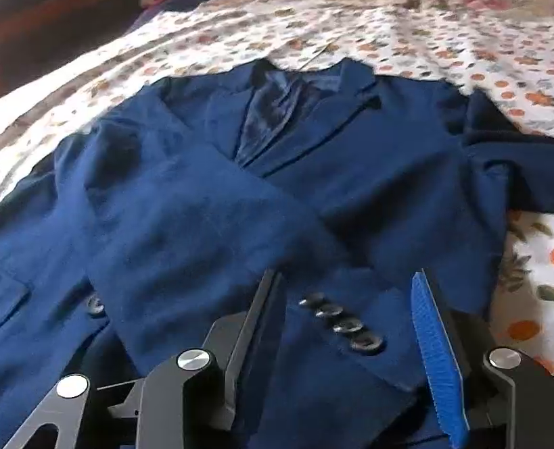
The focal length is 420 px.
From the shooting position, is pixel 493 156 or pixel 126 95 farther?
pixel 126 95

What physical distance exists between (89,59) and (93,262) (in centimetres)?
81.8

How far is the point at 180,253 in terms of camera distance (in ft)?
0.876

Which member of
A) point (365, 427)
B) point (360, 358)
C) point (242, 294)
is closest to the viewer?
point (365, 427)

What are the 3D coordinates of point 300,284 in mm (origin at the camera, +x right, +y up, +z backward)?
(13, -36, -244)

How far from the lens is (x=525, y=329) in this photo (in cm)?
21.4

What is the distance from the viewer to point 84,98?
0.618m

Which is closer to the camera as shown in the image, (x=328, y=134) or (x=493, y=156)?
(x=493, y=156)

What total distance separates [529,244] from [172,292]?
0.809ft

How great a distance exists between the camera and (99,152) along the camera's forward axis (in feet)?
1.295

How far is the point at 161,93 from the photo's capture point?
55.4 centimetres

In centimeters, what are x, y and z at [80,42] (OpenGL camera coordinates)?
(-83.3, 69.7, -144.8)

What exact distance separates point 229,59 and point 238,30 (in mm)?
213

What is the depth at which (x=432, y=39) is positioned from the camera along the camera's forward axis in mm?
702

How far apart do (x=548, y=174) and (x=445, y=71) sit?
1.076ft

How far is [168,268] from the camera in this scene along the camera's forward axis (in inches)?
10.13

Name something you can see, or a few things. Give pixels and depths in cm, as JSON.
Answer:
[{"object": "navy suit jacket", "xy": [189, 217], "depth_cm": 29.3}, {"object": "buttoned cuff", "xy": [344, 328], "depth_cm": 20.9}]

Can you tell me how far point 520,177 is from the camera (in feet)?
0.948
